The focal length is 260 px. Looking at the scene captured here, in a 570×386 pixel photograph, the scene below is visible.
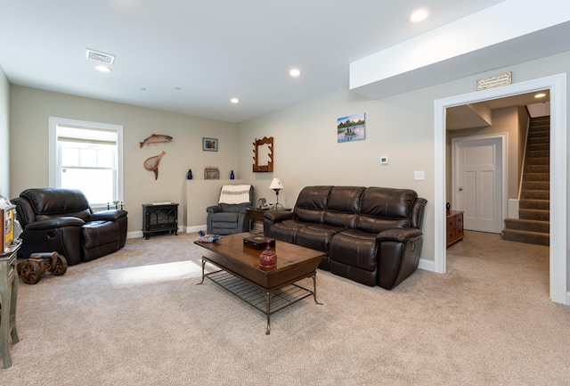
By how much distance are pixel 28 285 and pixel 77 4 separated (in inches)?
112

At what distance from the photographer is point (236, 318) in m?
2.18

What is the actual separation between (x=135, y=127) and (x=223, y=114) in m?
1.78

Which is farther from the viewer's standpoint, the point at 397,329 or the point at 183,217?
the point at 183,217

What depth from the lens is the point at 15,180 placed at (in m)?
4.14

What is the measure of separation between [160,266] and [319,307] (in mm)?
2231

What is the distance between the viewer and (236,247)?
2680mm

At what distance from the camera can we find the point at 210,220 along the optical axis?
205 inches

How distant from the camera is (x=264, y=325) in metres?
2.07

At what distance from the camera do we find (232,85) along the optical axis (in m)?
4.13

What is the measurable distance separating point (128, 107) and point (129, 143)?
710 millimetres

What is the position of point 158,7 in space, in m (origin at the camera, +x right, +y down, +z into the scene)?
(-1.09, -1.61, 2.28)

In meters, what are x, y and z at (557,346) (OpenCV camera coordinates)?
(1.87, 1.05, 1.80)

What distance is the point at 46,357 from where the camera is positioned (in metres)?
1.68

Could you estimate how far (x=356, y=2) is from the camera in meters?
2.21

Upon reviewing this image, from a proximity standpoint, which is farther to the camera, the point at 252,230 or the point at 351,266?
the point at 252,230

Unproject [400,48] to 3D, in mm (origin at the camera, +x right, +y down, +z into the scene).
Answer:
(1268, -1586, 2889)

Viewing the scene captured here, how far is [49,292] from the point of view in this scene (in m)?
2.66

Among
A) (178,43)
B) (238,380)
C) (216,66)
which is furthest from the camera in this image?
(216,66)

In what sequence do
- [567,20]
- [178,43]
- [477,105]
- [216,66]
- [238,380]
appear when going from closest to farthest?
1. [238,380]
2. [567,20]
3. [178,43]
4. [216,66]
5. [477,105]

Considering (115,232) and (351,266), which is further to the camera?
(115,232)

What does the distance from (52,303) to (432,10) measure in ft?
14.2

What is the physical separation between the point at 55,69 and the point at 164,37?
1984mm
